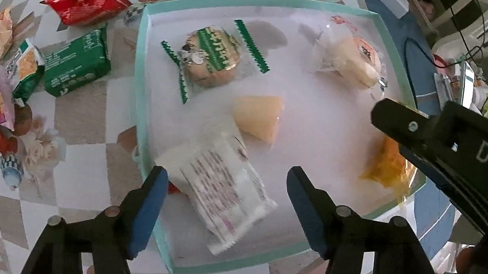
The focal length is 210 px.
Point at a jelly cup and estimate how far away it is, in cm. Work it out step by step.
Location: (260, 116)
Endpoints: (233, 109), (279, 122)
Size in the image = sqrt((279 - 233)^2 + (122 - 109)^2) = 48 px
Real size: about 3.7 cm
Distance from the camera = focal length * real size / size in the image = 210 * 3.7 / 48 = 16.2 cm
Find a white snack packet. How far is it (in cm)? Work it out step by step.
Location: (223, 188)
Endpoints: (191, 204), (252, 165)
Size in the image = sqrt((252 - 191)^2 + (204 - 165)^2) = 72 px
Real size: about 5.3 cm
Distance from the camera = focal length * real size / size in the image = 210 * 5.3 / 72 = 15.5 cm
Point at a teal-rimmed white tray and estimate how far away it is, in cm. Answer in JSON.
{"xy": [139, 71], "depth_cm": 15.9}
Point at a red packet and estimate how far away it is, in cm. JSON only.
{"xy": [87, 1], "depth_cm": 14.7}
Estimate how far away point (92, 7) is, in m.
0.150
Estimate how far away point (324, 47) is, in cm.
17.6
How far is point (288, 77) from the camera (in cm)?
19.9
